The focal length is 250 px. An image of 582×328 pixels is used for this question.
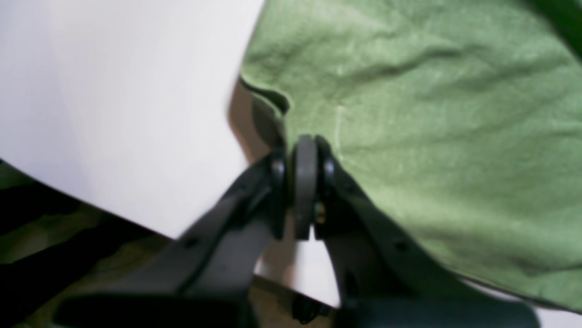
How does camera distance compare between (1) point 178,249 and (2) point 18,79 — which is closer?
(1) point 178,249

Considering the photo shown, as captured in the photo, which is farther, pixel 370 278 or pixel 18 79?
pixel 18 79

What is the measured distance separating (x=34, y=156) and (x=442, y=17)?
207 mm

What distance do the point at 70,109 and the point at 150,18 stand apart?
0.188 feet

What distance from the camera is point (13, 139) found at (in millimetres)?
116

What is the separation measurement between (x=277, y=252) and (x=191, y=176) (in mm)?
57

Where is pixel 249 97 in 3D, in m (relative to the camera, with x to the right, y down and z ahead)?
(-0.021, -0.032, 0.115)

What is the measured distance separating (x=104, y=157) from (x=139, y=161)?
1.7cm

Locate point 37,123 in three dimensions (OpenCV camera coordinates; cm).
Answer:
(-12.3, -2.0, 11.6)

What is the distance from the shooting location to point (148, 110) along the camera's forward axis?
0.378ft

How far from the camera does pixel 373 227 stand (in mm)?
69

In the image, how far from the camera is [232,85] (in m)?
0.115

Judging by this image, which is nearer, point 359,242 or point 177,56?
point 359,242

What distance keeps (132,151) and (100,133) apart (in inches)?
0.68

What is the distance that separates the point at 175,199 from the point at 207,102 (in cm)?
4.9

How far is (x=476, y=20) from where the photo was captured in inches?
4.59

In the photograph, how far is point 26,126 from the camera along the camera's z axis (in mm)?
116

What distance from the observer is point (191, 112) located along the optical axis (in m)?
0.115

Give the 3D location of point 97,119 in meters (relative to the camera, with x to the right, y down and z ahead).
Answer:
(-0.094, -0.022, 0.116)

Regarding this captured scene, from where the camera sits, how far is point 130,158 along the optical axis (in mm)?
118

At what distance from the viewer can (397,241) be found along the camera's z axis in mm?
65
